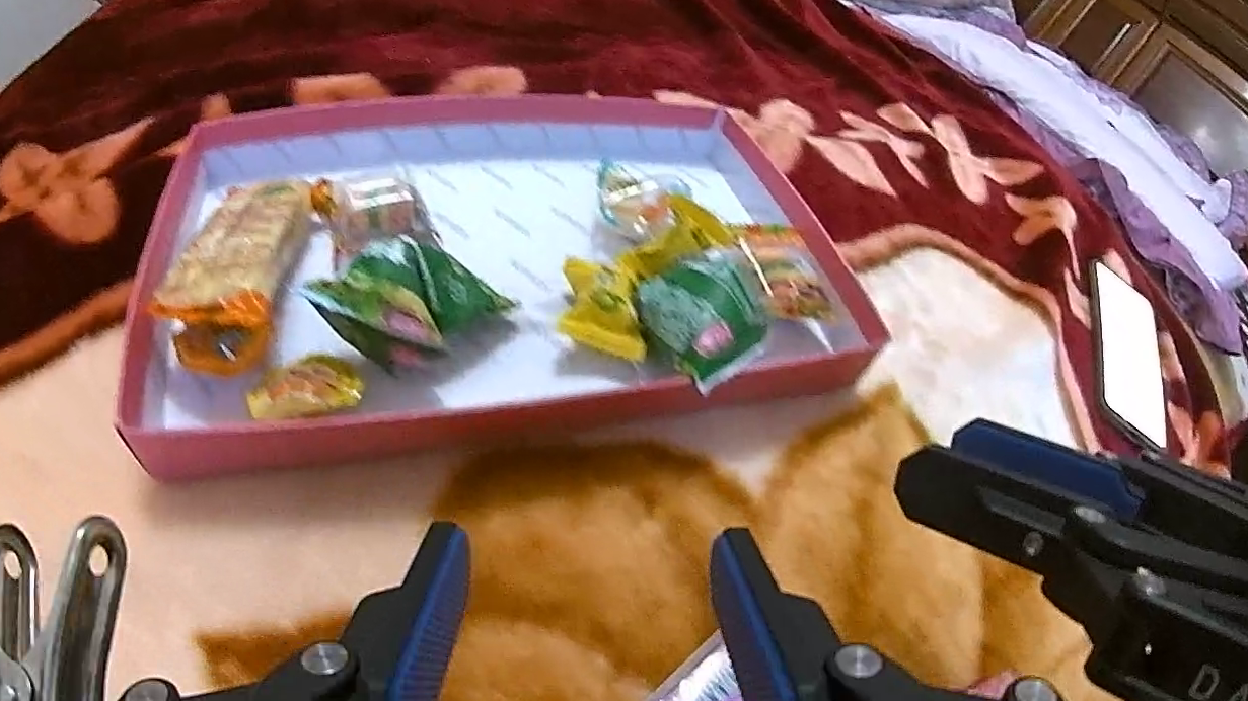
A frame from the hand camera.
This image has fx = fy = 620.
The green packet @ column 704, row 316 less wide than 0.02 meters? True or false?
false
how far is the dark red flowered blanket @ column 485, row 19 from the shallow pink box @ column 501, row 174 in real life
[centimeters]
28 centimeters
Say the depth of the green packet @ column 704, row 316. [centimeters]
20 centimeters
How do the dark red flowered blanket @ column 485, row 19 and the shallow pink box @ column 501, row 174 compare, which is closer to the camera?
the shallow pink box
